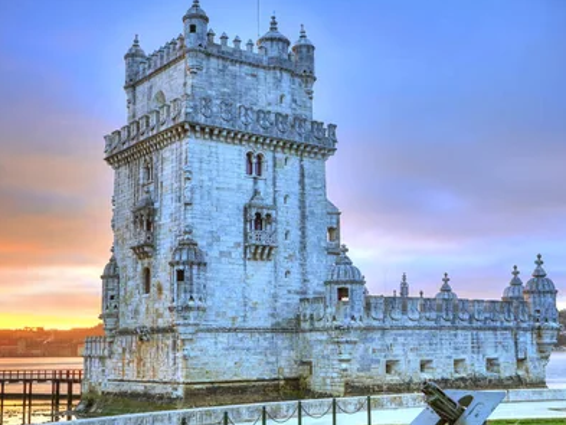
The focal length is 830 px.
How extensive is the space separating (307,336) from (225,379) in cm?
451

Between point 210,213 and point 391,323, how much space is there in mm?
9690

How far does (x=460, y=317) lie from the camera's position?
41.8 meters

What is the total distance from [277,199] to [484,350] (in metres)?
13.6

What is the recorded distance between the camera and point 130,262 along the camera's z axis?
40.5m

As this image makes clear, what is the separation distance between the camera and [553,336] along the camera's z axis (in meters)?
45.3

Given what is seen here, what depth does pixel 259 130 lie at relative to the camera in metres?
38.7

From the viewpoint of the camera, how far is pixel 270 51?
41.0 meters

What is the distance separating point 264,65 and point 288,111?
2507mm

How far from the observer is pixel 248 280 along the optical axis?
3753cm

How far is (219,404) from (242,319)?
3.95m

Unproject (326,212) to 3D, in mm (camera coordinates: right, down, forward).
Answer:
(2122, 0, 40987)

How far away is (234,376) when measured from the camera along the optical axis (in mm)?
36297

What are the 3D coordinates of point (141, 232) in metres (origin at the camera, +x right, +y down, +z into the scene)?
(-6.54, 0.94, 38.72)

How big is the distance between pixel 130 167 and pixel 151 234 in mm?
4770

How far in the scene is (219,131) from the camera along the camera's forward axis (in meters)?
37.3

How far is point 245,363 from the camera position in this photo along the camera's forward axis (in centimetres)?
3683

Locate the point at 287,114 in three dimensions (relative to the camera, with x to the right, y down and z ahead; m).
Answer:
(0.21, -4.73, 40.45)
